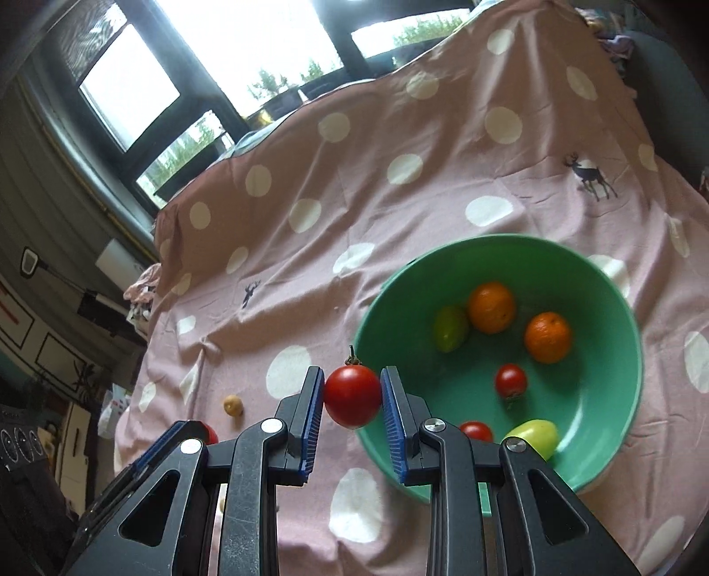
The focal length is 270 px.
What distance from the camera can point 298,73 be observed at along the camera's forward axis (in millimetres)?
874

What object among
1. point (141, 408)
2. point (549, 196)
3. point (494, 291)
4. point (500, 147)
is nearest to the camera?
point (494, 291)

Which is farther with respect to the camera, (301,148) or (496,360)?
(301,148)

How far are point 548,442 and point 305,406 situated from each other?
0.162m

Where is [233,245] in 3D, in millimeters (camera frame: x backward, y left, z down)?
(-585, 281, -138)

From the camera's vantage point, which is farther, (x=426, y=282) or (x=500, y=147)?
(x=500, y=147)

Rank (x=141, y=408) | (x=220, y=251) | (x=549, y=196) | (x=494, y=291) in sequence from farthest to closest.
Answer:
1. (x=220, y=251)
2. (x=141, y=408)
3. (x=549, y=196)
4. (x=494, y=291)

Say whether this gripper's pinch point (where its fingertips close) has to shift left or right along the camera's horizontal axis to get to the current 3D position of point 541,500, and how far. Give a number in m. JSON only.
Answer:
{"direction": "right", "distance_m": 0.050}

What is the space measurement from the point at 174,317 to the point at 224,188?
0.325 m

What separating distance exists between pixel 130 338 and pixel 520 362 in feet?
5.438

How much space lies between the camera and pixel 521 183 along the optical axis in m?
0.326

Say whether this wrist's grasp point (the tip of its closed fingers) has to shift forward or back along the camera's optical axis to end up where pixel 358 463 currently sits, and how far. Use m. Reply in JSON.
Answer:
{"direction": "forward", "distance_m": 0.067}

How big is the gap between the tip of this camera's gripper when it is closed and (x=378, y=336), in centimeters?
8.7

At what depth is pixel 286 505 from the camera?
0.210m

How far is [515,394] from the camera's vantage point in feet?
0.581

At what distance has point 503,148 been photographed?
13.65 inches

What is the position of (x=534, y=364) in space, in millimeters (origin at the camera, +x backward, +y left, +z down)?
(-193, -154, 52)

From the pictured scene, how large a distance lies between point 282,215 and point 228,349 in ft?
0.927

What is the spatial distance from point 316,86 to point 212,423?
129.1 centimetres

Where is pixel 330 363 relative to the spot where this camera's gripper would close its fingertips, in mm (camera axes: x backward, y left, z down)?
(-161, 26, 28)

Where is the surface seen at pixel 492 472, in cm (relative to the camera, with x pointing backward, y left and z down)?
(-6.4, -4.2, 5.1)

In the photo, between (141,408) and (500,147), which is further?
(141,408)

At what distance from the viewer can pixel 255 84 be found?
2.869ft

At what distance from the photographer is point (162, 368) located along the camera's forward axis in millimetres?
442

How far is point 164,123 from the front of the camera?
2.666 feet

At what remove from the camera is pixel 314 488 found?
0.212 metres

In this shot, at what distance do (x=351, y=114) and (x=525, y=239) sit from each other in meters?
0.449
